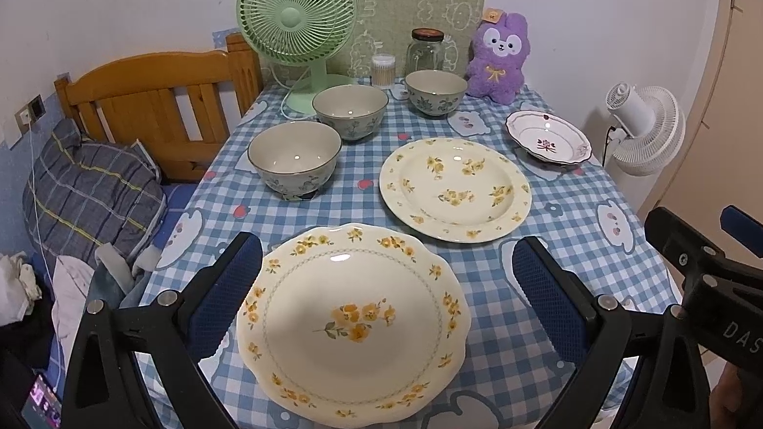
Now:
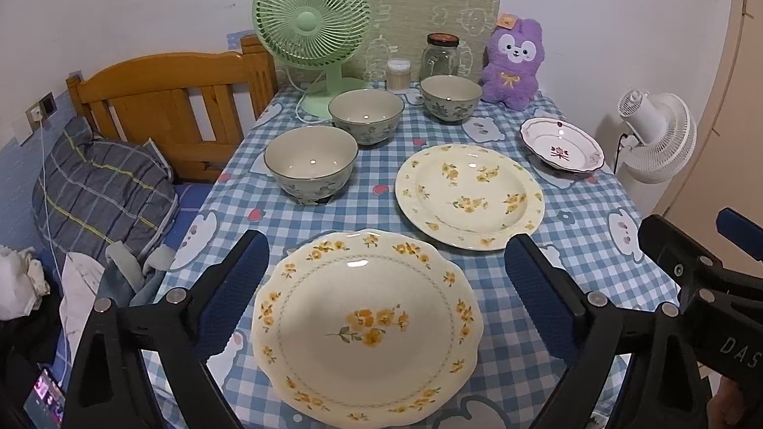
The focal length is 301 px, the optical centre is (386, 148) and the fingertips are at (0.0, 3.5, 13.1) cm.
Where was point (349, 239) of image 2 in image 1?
[333, 233]
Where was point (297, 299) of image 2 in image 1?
[282, 295]
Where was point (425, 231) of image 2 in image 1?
[410, 224]
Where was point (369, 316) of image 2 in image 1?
[355, 311]
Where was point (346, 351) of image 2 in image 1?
[332, 347]
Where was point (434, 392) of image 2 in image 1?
[422, 387]
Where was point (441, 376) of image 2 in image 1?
[429, 370]
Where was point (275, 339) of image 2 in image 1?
[260, 335]
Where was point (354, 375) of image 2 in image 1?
[340, 371]
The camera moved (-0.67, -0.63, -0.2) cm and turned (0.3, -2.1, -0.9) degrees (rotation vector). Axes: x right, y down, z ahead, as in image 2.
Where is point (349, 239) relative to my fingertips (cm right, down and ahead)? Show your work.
In image 1: (333, 233)
Lens distortion: small
Corrected for the turn = (333, 233) rotated by (-0.3, 2.1, 0.9) degrees = (343, 233)
Parallax in x = 343 − 349 = -6 px, too small to triangulate
Estimated depth ≈ 32.1 cm
Right of the camera ≈ -4.1 cm
Down from the camera ≈ 10.1 cm
From the fingertips = (right, down, depth) − fingertips = (-4.1, 10.1, 32.1) − (0.0, 3.5, 13.1) = (-4.1, 6.6, 19.0) cm
Would the fingertips close on that exact spot? no
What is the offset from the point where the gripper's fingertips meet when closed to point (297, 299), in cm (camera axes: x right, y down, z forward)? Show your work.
In image 1: (282, 295)
Lens distortion: too large to triangulate
Estimated depth ≈ 27.1 cm
Right of the camera ≈ -9.1 cm
Down from the camera ≈ 15.6 cm
From the fingertips = (right, down, depth) − fingertips = (-9.1, 15.6, 27.1) − (0.0, 3.5, 13.1) = (-9.1, 12.1, 14.0) cm
Would the fingertips close on that exact spot? no
